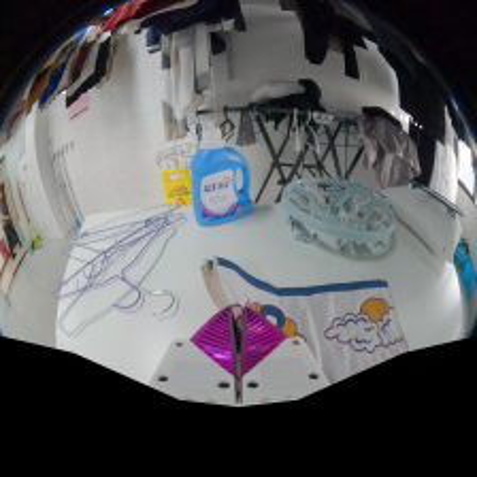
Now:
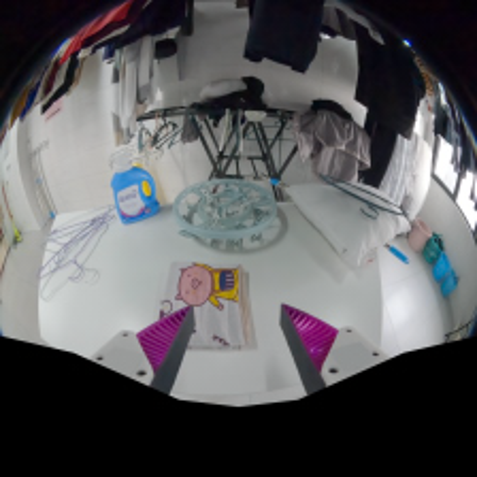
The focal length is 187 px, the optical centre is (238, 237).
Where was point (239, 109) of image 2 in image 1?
[307, 110]
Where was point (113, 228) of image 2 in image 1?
[186, 232]
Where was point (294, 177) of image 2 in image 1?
hidden
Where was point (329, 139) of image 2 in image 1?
[390, 145]
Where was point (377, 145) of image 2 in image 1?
[423, 153]
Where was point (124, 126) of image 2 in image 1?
[179, 118]
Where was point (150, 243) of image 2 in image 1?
[257, 251]
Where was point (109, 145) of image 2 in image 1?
[148, 149]
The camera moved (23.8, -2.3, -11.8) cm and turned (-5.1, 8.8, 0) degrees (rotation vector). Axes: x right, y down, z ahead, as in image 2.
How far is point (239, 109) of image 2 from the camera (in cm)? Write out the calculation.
Match in image 1: (307, 110)
Lens distortion: too large to triangulate
Depth by eye: about 85.5 cm
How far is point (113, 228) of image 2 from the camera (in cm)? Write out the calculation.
Match in image 1: (186, 232)
Lens distortion: too large to triangulate
Depth by eye: about 54.0 cm
